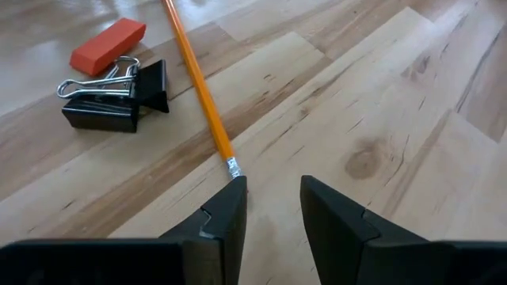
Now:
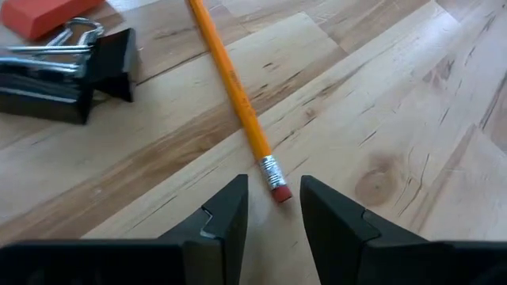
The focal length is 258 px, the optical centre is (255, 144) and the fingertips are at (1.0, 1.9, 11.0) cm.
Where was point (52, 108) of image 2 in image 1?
[114, 122]
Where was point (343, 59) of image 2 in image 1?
[329, 65]
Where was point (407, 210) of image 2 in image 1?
[391, 180]
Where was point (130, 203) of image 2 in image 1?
[173, 185]
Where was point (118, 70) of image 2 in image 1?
[158, 92]
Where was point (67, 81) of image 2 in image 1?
[121, 102]
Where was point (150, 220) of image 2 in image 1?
[188, 196]
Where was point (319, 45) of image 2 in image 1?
[308, 56]
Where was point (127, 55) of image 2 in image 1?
[163, 78]
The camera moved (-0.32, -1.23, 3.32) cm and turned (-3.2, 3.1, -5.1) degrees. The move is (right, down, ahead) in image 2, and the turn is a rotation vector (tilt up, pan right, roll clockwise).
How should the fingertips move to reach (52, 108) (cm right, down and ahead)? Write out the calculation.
Same point in image 1: (114, 122)
Lens distortion: small
Without the rotation = (114, 122) rotated by (3.2, -3.1, 5.1) degrees = (97, 93)
Shift in x = 97 - 52 = 45 px
Pixels from centre = 97 - 255 = -158 px
Depth = (focal length * move right - pixels from centre * move ahead) / shift = (258 * (-0.32) - (-158) * 3.32) / 45 = (-82.56 - (-524.56)) / 45 = 442 / 45 = 9.8 cm
Right of the camera = (x - centre x) * depth / focal length = (52 - 255) * 9.8 / 258 = -7.7 cm
Down from the camera = (y - centre y) * depth / focal length = (108 - 144) * 9.8 / 258 = -1.4 cm
From the fingertips = (right, down, depth) - fingertips = (-7.7, -1.4, 9.8) - (1.0, 1.9, 11.0) = (-8.7, -3.3, -1.2) cm
Would closing now pinch that exact spot? no
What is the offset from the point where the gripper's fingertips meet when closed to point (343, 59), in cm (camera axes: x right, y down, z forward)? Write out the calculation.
Same point in image 1: (329, 65)
Lens distortion: small
Without the rotation = (329, 65) rotated by (3.2, -3.1, 5.1) degrees = (323, 57)
Shift in x = 323 - 343 = -20 px
Pixels from centre = 323 - 255 = 68 px
Depth = (focal length * move right - pixels from centre * move ahead) / shift = (258 * (-0.32) - 68 * 3.32) / (-20) = (-82.56 - 225.76) / (-20) = -308.32 / (-20) = 15.4 cm
Right of the camera = (x - centre x) * depth / focal length = (343 - 255) * 15.4 / 258 = 5.3 cm
Down from the camera = (y - centre y) * depth / focal length = (59 - 144) * 15.4 / 258 = -5.1 cm
From the fingertips = (right, down, depth) - fingertips = (5.3, -5.1, 15.4) - (1.0, 1.9, 11.0) = (4.3, -7.0, 4.4) cm
Would closing now pinch that exact spot? no
